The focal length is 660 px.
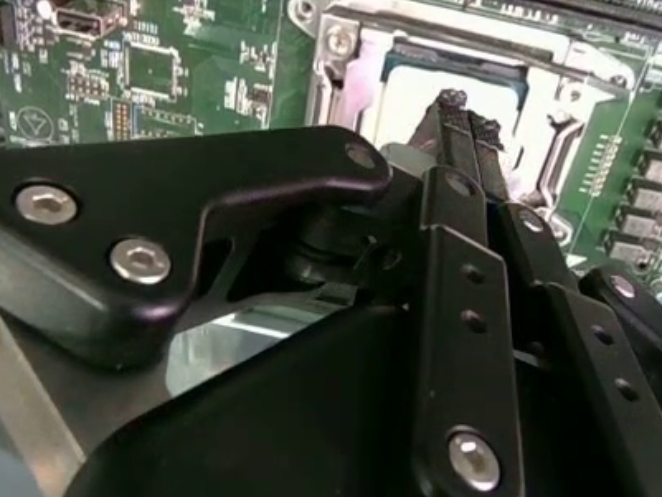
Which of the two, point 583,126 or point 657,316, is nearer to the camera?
point 657,316

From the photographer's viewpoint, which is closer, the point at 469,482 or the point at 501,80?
the point at 469,482

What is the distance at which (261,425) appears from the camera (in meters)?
0.068

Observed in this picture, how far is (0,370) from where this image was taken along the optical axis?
7.8 cm

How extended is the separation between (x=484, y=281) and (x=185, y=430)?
0.045 meters

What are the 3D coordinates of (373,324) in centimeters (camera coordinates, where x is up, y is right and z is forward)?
(-1.0, 0.6, 8.6)

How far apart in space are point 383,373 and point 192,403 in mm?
23

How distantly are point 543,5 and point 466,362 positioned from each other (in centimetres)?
13.2

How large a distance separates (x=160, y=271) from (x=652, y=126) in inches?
6.51

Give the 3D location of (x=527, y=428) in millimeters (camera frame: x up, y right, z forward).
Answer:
(-22, 24, 80)

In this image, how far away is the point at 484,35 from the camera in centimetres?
17.9

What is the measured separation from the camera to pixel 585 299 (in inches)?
3.83

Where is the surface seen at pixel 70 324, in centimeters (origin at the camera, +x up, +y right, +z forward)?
(-0.8, -2.7, 7.2)

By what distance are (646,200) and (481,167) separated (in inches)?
3.55

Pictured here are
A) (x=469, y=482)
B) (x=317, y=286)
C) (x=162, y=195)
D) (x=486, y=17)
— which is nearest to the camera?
(x=469, y=482)

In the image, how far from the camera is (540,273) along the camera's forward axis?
0.105 metres

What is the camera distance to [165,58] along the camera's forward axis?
20.4 cm

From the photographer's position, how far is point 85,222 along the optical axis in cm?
7.7

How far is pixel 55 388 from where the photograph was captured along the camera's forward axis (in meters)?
0.072

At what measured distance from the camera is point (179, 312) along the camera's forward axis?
0.074 m

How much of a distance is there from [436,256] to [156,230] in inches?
1.45

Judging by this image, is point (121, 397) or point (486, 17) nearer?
point (121, 397)

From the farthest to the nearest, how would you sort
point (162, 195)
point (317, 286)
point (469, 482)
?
point (317, 286)
point (162, 195)
point (469, 482)
